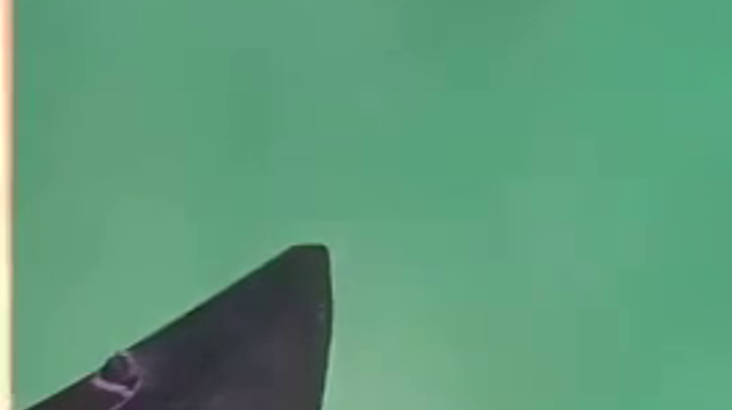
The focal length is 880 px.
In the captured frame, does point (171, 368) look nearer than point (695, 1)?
Yes

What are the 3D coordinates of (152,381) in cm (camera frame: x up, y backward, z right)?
(-1.4, -7.5, -1.7)

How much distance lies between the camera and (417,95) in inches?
13.47

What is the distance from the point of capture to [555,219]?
1.133 feet

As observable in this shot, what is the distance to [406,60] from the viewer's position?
34.1 cm

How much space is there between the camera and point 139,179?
1.125 feet

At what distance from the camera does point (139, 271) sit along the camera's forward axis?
1.130ft

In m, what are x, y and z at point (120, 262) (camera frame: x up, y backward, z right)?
(-0.021, -0.344, -0.090)

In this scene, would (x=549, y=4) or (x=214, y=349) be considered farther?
(x=549, y=4)

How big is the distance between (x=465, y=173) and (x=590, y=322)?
3.07 inches

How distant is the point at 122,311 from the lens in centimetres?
34.5

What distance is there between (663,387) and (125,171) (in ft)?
0.745

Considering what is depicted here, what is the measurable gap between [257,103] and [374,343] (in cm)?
10.3

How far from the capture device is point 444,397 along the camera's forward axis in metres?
0.349

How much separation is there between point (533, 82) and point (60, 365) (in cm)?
20.8

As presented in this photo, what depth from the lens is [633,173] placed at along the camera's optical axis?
344mm

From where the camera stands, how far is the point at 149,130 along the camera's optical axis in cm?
34.2

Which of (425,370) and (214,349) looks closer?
(214,349)

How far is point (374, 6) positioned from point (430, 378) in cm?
14.7

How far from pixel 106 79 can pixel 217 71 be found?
0.041 meters

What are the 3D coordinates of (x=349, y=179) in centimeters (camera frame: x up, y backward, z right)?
(1.0, -34.3, -0.5)
